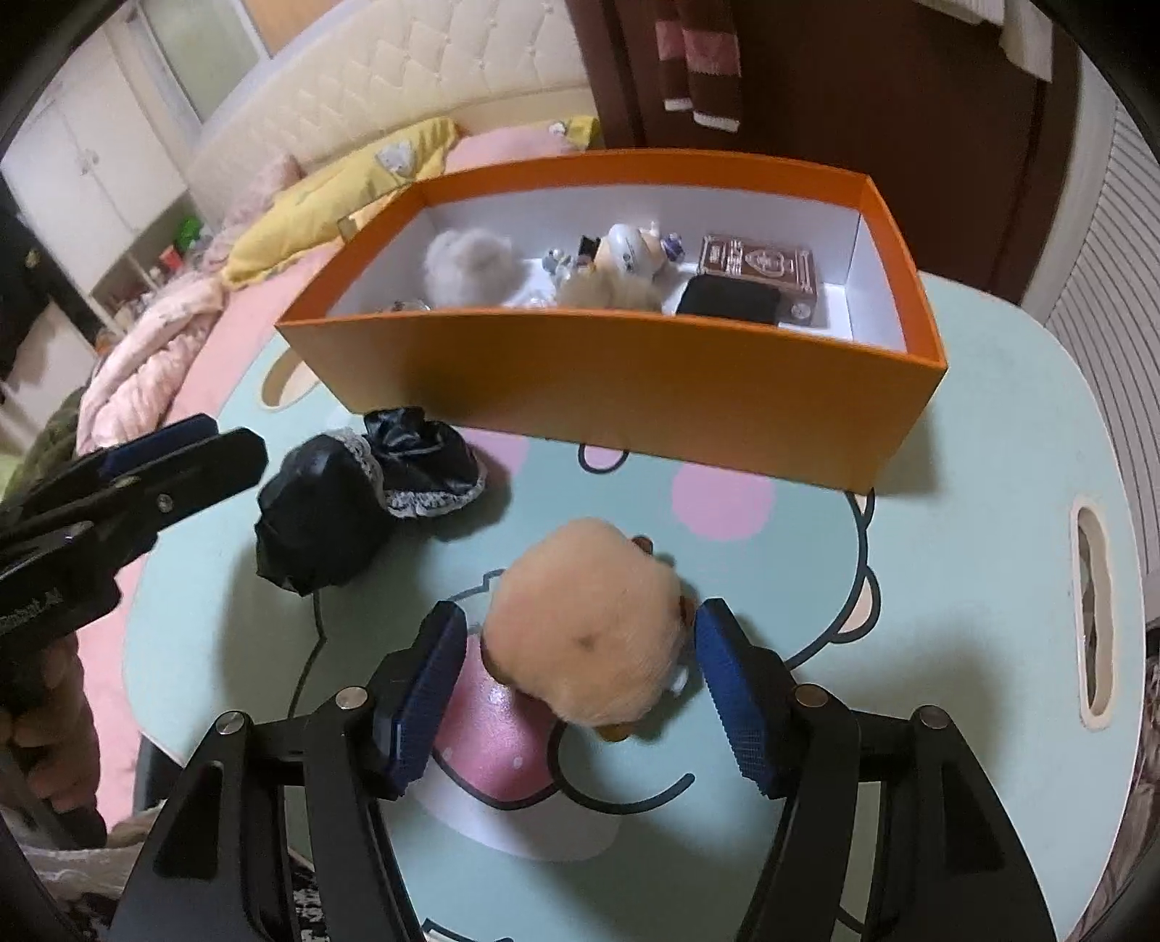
(1) Looking at this image, is the tan plush toy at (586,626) too wide for a gripper whose fingers open to 3.4 in?
Solution: no
(2) As the camera sees it, how much left or right, up or down, and forward or back does the orange box at (819,403) need to travel to get to the tan plush toy at (586,626)? In inches, please.
Solution: left 2.6 in, then down 2.4 in, then forward 0.1 in
